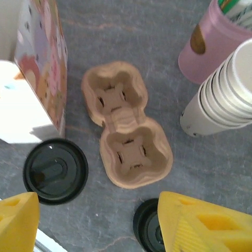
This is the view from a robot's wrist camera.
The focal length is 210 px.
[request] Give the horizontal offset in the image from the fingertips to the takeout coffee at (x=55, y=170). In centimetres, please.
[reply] 5.5 centimetres to the left
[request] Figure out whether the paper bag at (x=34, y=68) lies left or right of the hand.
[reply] Left
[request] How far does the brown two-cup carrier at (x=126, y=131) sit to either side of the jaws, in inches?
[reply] 1.8 inches to the right
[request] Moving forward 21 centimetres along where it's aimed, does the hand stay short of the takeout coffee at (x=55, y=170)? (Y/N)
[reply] N
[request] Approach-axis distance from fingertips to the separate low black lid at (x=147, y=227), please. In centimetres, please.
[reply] 14.3 centimetres
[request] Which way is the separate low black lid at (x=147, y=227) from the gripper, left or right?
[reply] Right
